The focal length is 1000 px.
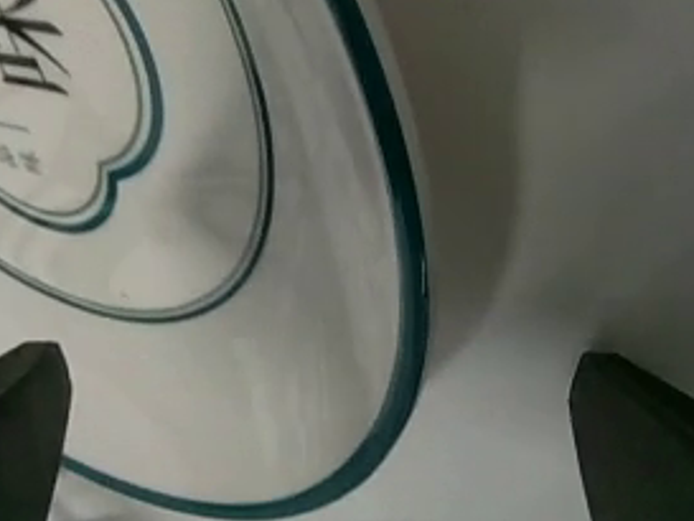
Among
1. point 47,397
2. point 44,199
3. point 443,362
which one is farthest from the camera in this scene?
point 44,199

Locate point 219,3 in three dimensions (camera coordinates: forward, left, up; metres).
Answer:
(0.131, 0.017, 0.034)

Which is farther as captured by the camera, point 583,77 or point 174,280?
point 174,280

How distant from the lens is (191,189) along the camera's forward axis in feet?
0.528

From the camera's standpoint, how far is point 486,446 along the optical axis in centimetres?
17.0

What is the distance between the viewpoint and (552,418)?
0.514 ft

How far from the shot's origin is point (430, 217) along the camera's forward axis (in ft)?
0.463

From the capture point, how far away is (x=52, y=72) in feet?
0.530

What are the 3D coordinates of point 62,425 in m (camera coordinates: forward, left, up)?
(0.149, 0.042, -0.025)

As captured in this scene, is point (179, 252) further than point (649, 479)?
Yes

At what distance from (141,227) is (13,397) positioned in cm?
5.8

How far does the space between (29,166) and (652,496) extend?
0.124 meters

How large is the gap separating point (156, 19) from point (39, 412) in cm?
5.7

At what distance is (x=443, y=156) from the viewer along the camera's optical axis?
5.27 inches

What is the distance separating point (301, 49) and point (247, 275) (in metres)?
0.050

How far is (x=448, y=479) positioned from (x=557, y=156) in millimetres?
79

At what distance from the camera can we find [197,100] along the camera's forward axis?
146 mm

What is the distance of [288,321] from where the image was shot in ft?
0.550

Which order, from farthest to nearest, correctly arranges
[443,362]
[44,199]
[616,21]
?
[44,199] → [443,362] → [616,21]

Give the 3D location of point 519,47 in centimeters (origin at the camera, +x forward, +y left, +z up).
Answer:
(11.7, -2.0, 2.5)

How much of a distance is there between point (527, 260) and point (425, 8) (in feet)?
0.125

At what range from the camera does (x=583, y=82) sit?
11.5cm
